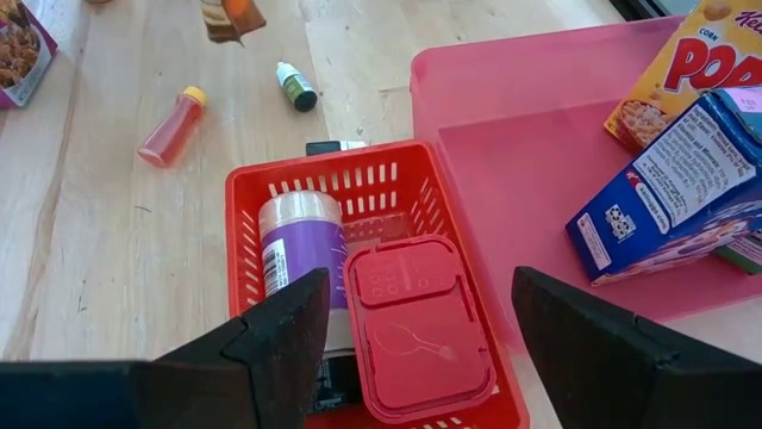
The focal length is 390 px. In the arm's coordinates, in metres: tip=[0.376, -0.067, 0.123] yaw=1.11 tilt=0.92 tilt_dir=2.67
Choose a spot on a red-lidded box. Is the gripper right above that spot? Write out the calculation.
Red-lidded box: pixel (424, 361)
Where the gripper would land: (409, 322)
Gap right in the picture ≈ 0.004 m
Gap up in the picture ≈ -0.013 m
Picture right, in the arm's axes = (cos(yaw), sin(yaw)) = (cos(1.11), sin(1.11)) = (0.445, 0.896)
Picture up, in the arm's axes = (-sin(yaw), cos(yaw)) = (-0.896, 0.445)
Move = gap right × picture right + gap up × picture up = 0.004 × (0.445, 0.896) + (-0.013) × (-0.896, 0.445) = (0.013, -0.002) m
Goal = tip + move = (0.376, -0.067) + (0.013, -0.002) = (0.389, -0.069) m
Distance to move = √(0.013² + (-0.002)²) = 0.013 m
Lined up (within 0.02 m)? 0.013 < 0.02, so yes
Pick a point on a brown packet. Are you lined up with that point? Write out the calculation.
Brown packet: pixel (233, 18)
Where the gripper would land: (409, 322)
Gap right in the picture ≈ -0.142 m
Gap up in the picture ≈ 0.286 m
Picture right, in the arm's axes = (cos(yaw), sin(yaw)) = (cos(1.11), sin(1.11)) = (0.445, 0.896)
Picture up, in the arm's axes = (-sin(yaw), cos(yaw)) = (-0.896, 0.445)
Move = gap right × picture right + gap up × picture up = -0.142 × (0.445, 0.896) + 0.286 × (-0.896, 0.445) = (-0.319, 0.000) m
Goal = tip + move = (0.376, -0.067) + (-0.319, 0.000) = (0.057, -0.067) m
Distance to move = √((-0.319)² + 0.000²) = 0.319 m
Lined up (within 0.02 m)? 0.319 ≥ 0.02, so no
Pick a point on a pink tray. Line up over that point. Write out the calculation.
Pink tray: pixel (517, 97)
Where the gripper would land: (409, 322)
Gap right in the picture ≈ 0.092 m
Gap up in the picture ≈ 0.188 m
Picture right, in the arm's axes = (cos(yaw), sin(yaw)) = (cos(1.11), sin(1.11)) = (0.445, 0.896)
Picture up, in the arm's axes = (-sin(yaw), cos(yaw)) = (-0.896, 0.445)
Move = gap right × picture right + gap up × picture up = 0.092 × (0.445, 0.896) + 0.188 × (-0.896, 0.445) = (-0.128, 0.166) m
Goal = tip + move = (0.376, -0.067) + (-0.128, 0.166) = (0.248, 0.099) m
Distance to move = √((-0.128)² + 0.166²) = 0.210 m
Already lined up (within 0.02 m)? 0.210 ≥ 0.02, so no
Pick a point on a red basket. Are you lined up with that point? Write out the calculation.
Red basket: pixel (382, 179)
Where the gripper would land: (409, 322)
Gap right in the picture ≈ -0.010 m
Gap up in the picture ≈ 0.098 m
Picture right, in the arm's axes = (cos(yaw), sin(yaw)) = (cos(1.11), sin(1.11)) = (0.445, 0.896)
Picture up, in the arm's axes = (-sin(yaw), cos(yaw)) = (-0.896, 0.445)
Move = gap right × picture right + gap up × picture up = -0.010 × (0.445, 0.896) + 0.098 × (-0.896, 0.445) = (-0.092, 0.035) m
Goal = tip + move = (0.376, -0.067) + (-0.092, 0.035) = (0.284, -0.032) m
Distance to move = √((-0.092)² + 0.035²) = 0.098 m
Lined up (within 0.02 m)? 0.098 ≥ 0.02, so no
